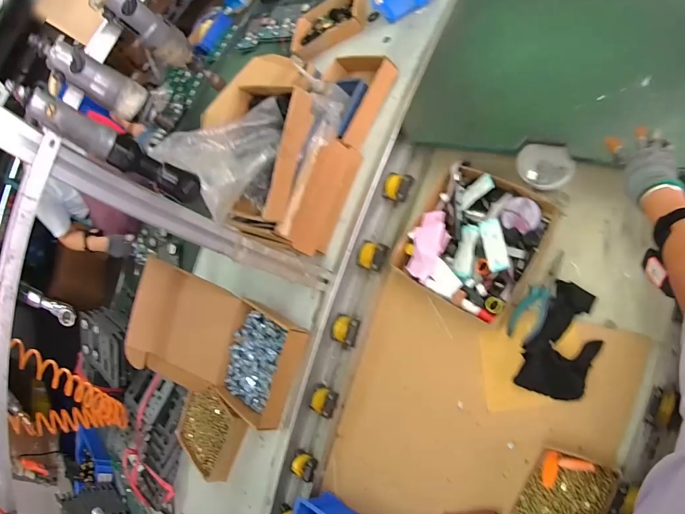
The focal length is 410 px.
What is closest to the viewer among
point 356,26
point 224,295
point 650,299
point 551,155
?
point 650,299

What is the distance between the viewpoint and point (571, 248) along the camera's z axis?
0.57 meters

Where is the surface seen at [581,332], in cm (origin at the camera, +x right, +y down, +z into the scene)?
(34.7, 12.0, 52.0)

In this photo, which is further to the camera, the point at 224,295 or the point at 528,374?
the point at 224,295

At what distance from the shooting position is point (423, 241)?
27.66 inches

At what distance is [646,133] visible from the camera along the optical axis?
0.44 m

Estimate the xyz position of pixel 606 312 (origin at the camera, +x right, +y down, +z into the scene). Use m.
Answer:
(0.386, 0.091, 0.510)

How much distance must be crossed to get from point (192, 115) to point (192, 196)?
1.24 metres

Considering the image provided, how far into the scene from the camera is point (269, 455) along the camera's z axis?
2.424 ft

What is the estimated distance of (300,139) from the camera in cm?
62.1

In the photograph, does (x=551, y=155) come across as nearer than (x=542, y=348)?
No

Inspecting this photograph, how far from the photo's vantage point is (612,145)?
477mm

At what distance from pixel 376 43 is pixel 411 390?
0.79 metres

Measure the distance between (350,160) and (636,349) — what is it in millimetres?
603

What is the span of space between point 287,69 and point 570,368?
88.5cm

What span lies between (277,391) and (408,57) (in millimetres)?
760

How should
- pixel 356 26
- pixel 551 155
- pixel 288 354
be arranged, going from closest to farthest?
pixel 551 155
pixel 288 354
pixel 356 26

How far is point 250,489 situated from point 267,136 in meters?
0.70

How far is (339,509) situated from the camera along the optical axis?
65.9 cm

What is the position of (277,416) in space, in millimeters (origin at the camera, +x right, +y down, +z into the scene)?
(-137, 301, 734)

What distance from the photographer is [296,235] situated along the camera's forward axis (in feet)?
2.22

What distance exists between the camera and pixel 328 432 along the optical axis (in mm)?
750
